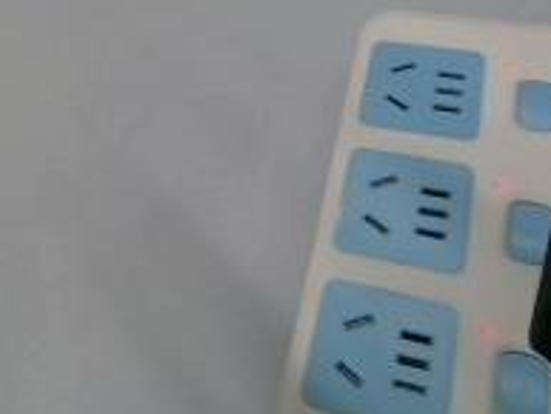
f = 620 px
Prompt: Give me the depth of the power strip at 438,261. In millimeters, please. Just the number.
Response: 175

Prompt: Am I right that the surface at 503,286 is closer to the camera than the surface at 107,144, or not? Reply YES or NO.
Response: YES

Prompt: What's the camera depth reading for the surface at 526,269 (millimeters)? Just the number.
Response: 174

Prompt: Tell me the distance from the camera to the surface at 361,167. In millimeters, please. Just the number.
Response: 188

